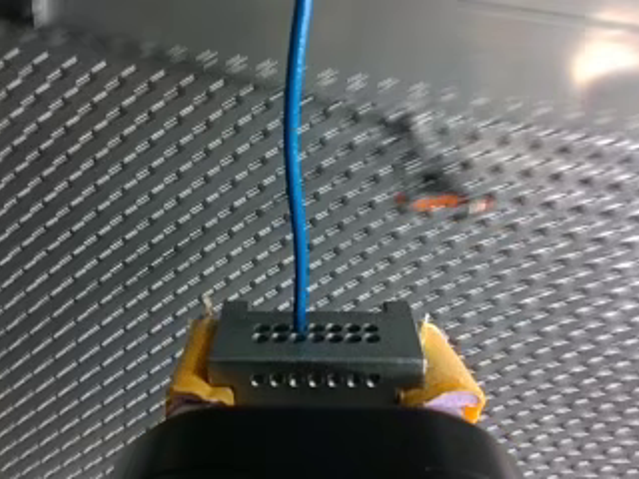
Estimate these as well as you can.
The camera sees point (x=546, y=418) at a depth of 48.3 centimetres.
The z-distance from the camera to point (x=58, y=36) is 39.8 centimetres.
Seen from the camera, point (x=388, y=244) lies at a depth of 43.7 centimetres.
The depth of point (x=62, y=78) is 40.9 centimetres.
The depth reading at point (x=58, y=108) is 41.7 centimetres.
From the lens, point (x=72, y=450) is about 53.7 centimetres away.
